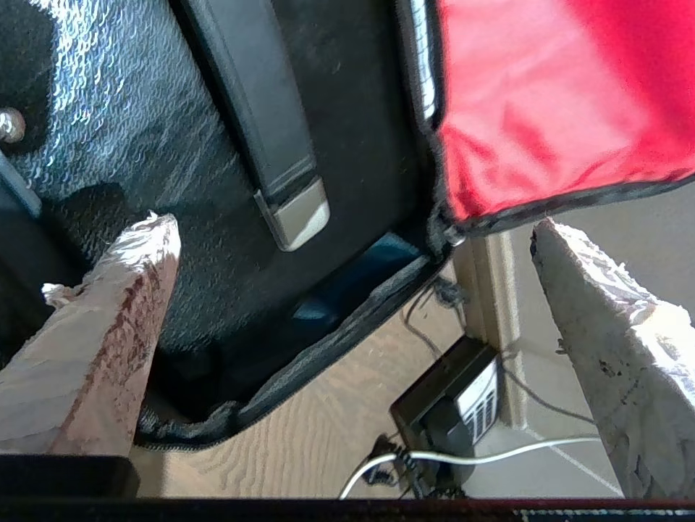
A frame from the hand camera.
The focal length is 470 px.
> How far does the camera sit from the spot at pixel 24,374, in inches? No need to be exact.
3 in
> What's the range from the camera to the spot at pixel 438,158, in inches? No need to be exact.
10 in
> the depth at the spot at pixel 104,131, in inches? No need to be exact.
6 in
